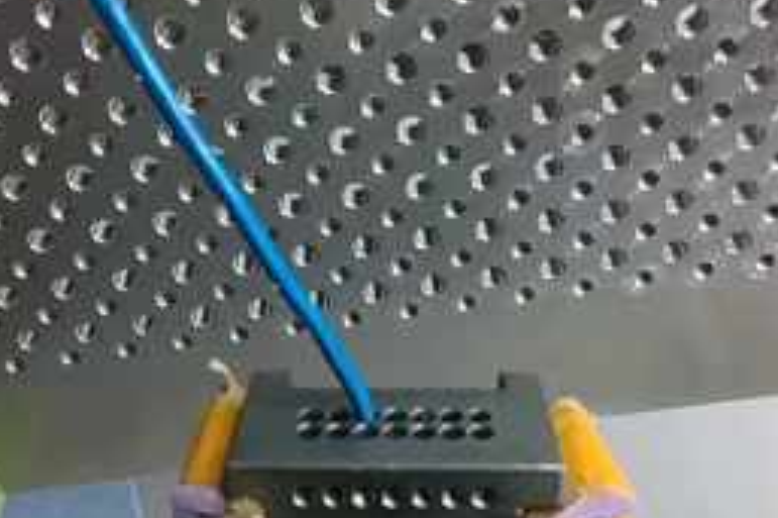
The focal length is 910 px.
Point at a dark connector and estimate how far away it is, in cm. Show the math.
Location: (392, 464)
Endpoints: (231, 448), (558, 448)
Size in the image = 558 - 231 = 327 px
Physical size: about 4.0 cm
Depth = focal length * physical size / size in the image = 910 * 4.0 / 327 = 11.1 cm
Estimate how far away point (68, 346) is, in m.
0.317
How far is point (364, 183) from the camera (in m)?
0.279
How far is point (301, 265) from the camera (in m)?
0.299
